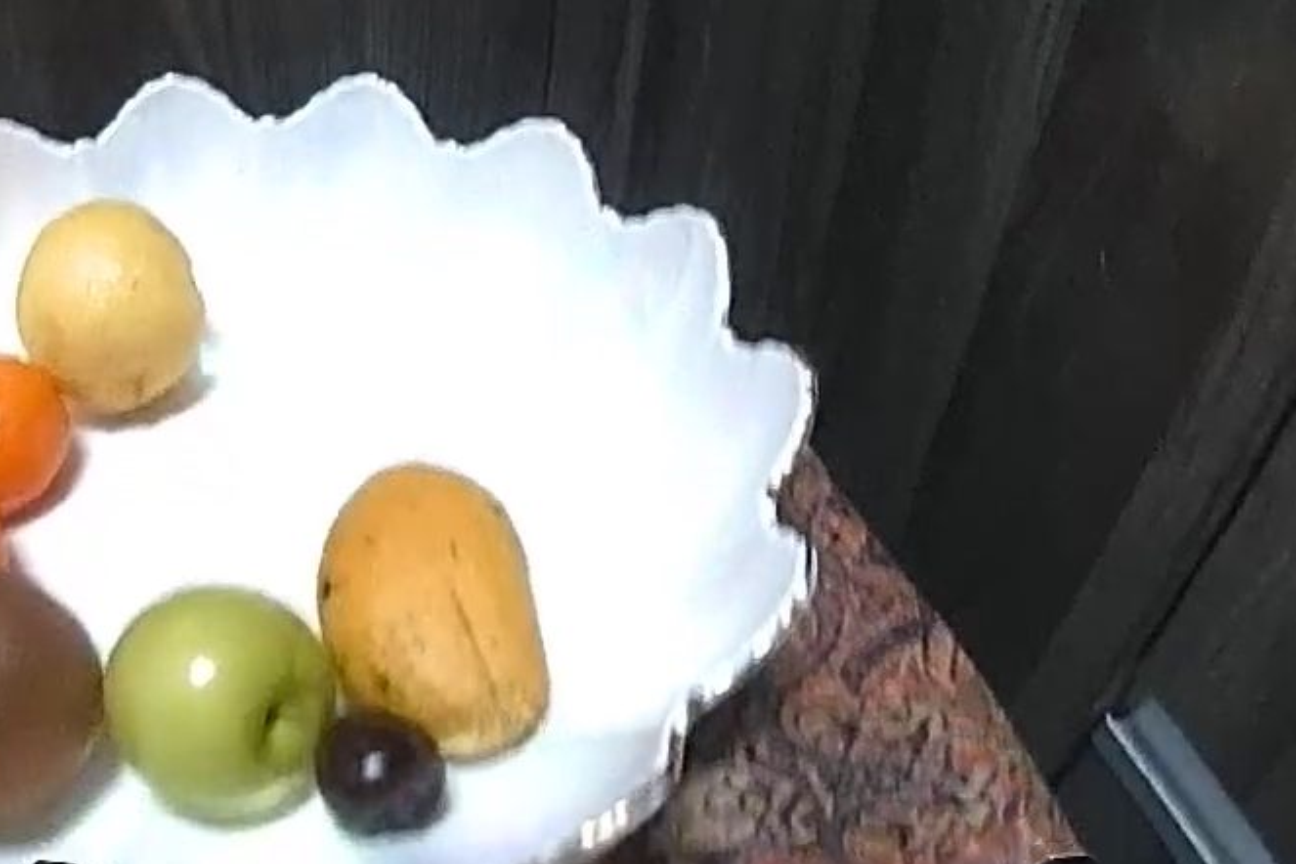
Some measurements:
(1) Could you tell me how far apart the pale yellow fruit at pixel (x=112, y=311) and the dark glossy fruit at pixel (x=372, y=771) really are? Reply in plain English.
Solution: The distance separating the pale yellow fruit at pixel (x=112, y=311) and the dark glossy fruit at pixel (x=372, y=771) is roughly 154 mm.
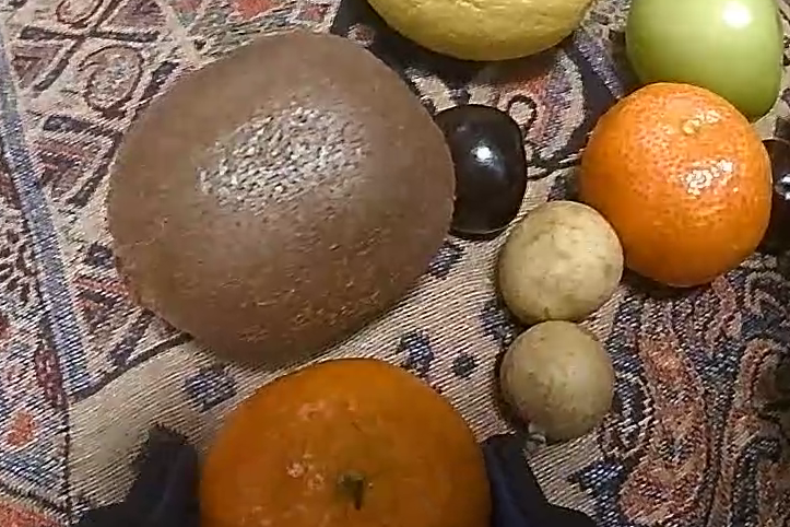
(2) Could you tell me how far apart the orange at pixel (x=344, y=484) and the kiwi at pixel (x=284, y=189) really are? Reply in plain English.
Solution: The distance separating the orange at pixel (x=344, y=484) and the kiwi at pixel (x=284, y=189) is roughly 47 mm.
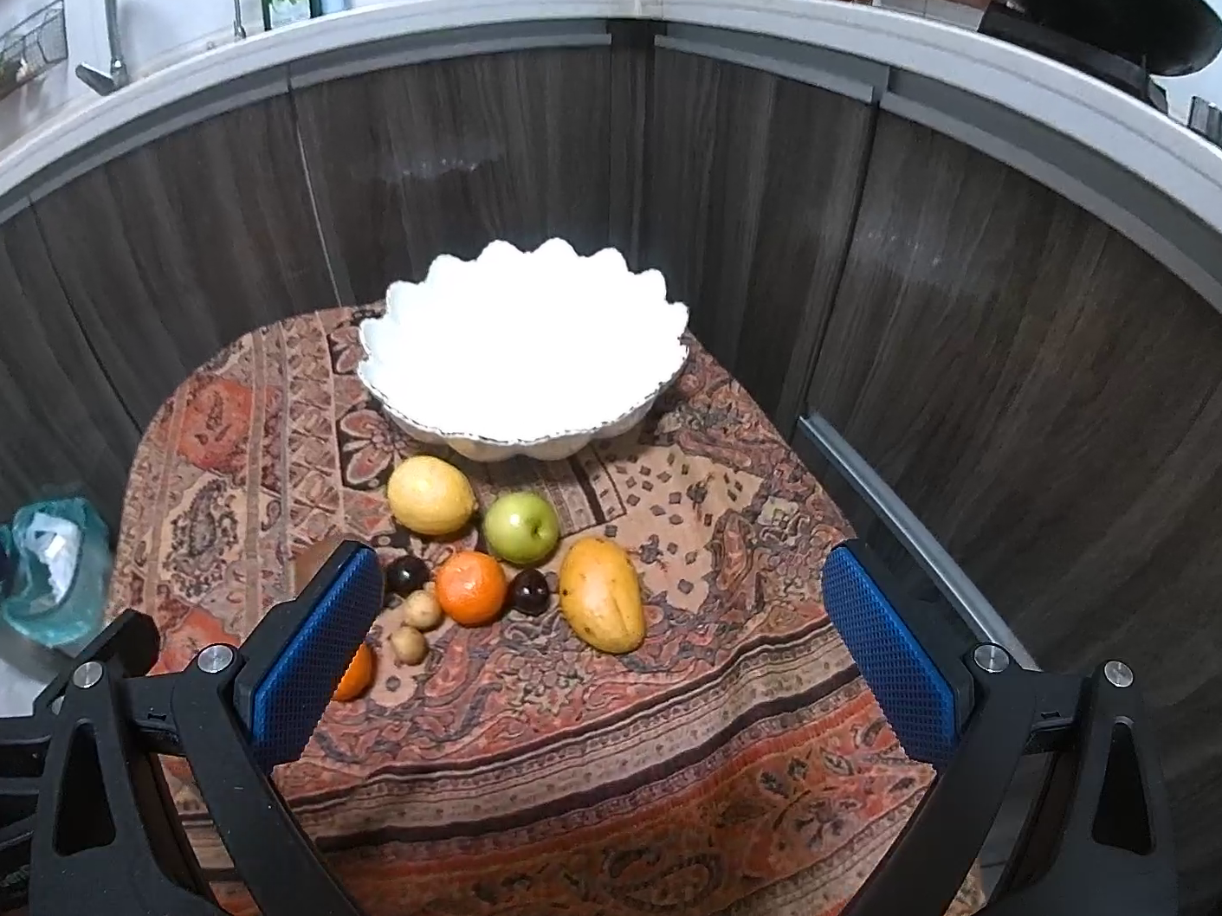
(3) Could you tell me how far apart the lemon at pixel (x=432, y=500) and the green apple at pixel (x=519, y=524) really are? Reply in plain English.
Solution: The distance separating the lemon at pixel (x=432, y=500) and the green apple at pixel (x=519, y=524) is roughly 62 mm.
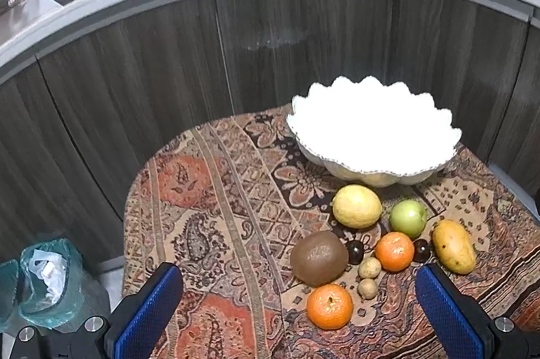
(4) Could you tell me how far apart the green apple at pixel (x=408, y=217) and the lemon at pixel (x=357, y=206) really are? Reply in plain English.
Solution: The distance separating the green apple at pixel (x=408, y=217) and the lemon at pixel (x=357, y=206) is roughly 66 mm.
